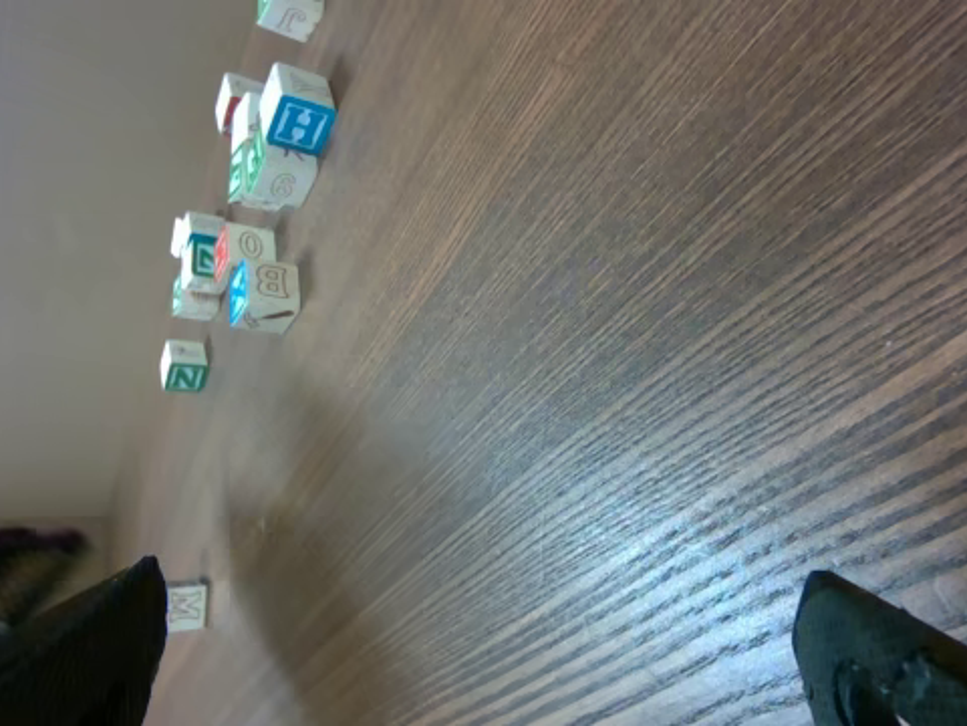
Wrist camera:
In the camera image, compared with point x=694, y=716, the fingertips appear higher.
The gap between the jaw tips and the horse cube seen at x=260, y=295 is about 286 millimeters.
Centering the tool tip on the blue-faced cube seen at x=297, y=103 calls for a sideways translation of 95 millimeters to the left.
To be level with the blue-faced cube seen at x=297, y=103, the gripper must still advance 283 millimeters.
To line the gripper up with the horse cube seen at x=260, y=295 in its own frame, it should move 118 millimeters to the left and 41 millimeters down.
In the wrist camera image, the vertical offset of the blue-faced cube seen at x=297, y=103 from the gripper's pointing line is 53 millimeters up.
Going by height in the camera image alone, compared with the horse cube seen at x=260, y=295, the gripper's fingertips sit lower.
